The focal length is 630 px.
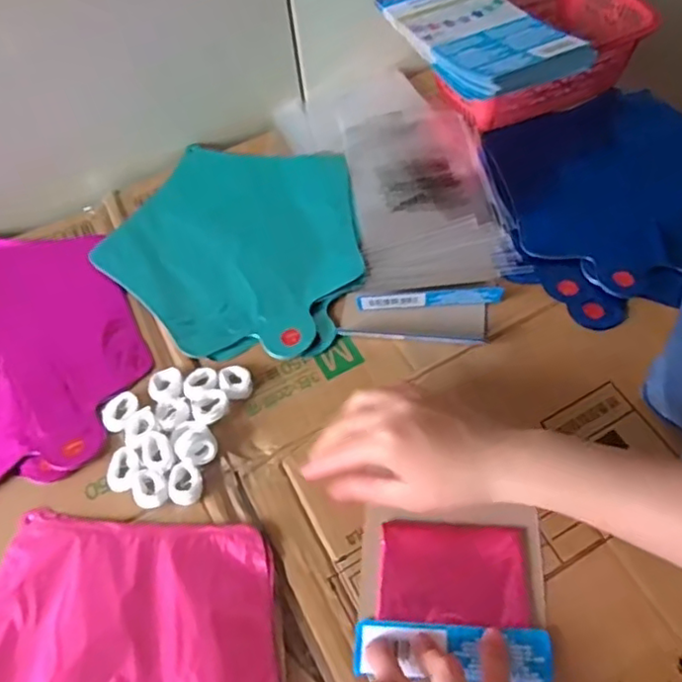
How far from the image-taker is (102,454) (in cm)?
46.0

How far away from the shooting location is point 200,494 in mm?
437

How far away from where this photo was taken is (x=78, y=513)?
1.433 ft

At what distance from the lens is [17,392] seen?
495mm

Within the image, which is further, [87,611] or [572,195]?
[572,195]

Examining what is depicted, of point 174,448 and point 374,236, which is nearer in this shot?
point 174,448

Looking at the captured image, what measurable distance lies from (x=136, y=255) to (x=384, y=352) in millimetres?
244

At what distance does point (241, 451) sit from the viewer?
0.454 meters

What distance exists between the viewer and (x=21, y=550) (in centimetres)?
42.7

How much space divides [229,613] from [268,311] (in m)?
0.227

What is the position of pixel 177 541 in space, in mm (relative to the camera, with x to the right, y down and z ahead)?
(-107, 131, 419)

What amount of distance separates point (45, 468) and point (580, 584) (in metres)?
0.371

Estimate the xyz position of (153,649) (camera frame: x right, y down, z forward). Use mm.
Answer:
(-112, 184, 385)

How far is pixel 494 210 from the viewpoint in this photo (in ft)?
1.847

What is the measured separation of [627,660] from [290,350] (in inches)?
11.87

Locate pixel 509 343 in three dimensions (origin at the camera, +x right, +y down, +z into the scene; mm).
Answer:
(133, 2, 494)

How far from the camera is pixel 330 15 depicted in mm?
681

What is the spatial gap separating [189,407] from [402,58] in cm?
47.3

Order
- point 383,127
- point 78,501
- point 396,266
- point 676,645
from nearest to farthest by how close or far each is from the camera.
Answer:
1. point 676,645
2. point 78,501
3. point 396,266
4. point 383,127

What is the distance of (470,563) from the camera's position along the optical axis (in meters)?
0.410

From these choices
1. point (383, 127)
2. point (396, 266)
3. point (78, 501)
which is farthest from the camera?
point (383, 127)

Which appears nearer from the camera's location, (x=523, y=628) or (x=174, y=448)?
(x=523, y=628)

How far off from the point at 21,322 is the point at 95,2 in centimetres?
36.3
